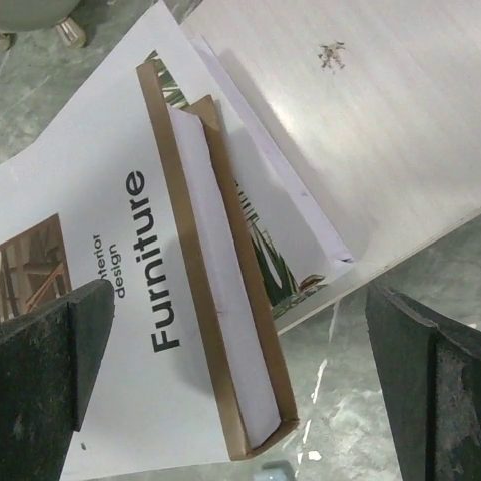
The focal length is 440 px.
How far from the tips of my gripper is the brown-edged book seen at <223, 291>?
1.6 centimeters

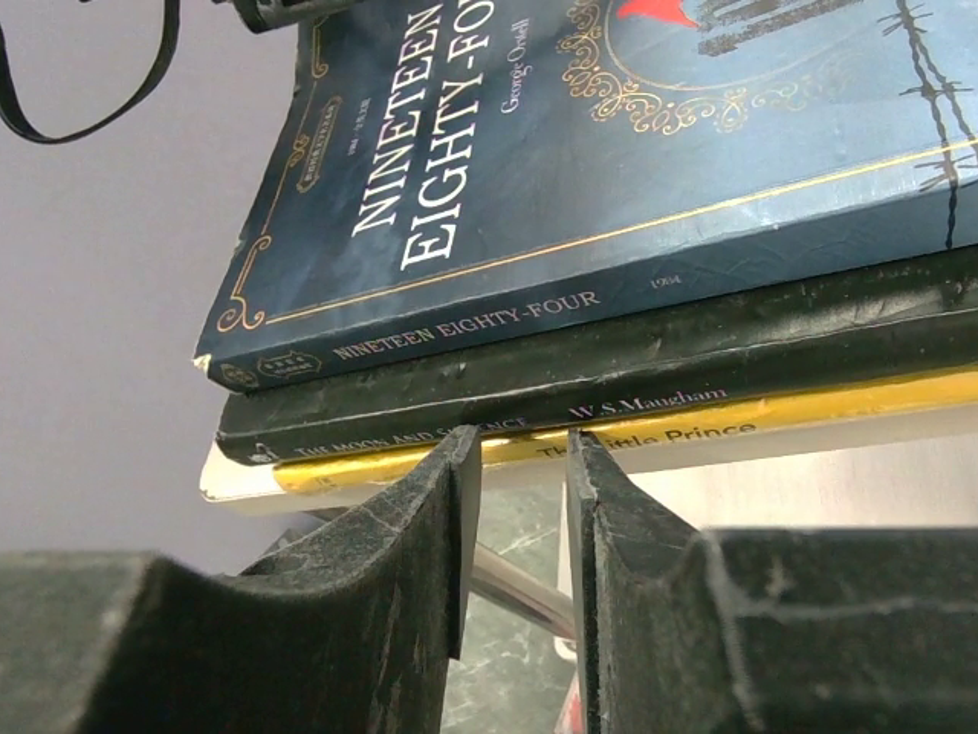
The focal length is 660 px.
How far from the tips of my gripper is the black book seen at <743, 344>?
5.5 centimeters

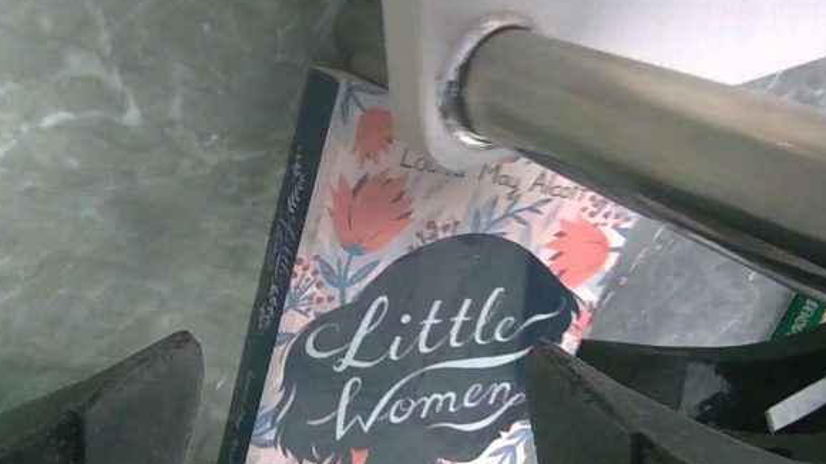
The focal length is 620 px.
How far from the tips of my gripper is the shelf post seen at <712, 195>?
8.5 centimeters

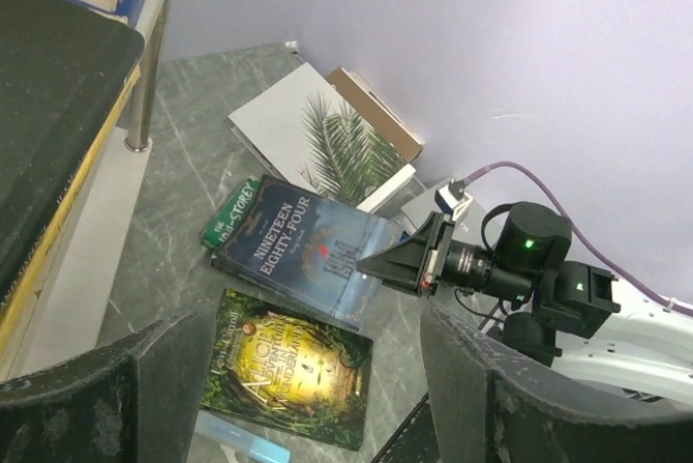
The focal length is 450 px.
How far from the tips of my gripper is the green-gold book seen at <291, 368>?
43.9 centimeters

